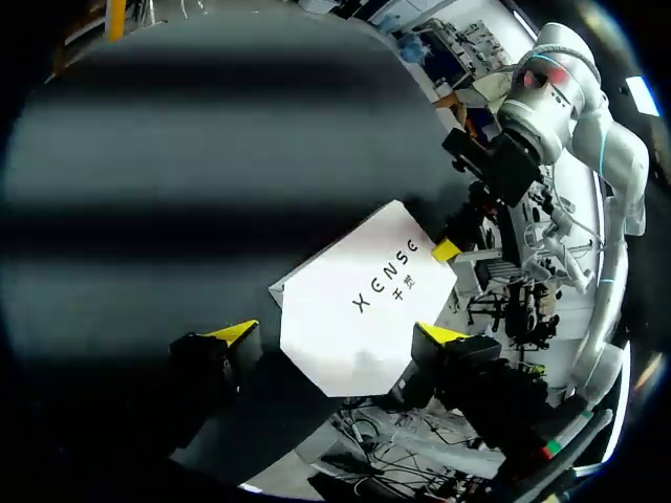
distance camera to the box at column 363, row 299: 224 mm
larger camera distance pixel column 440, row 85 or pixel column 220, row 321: Pixel column 440, row 85
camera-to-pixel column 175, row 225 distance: 167 mm
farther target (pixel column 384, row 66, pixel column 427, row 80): Pixel column 427, row 80
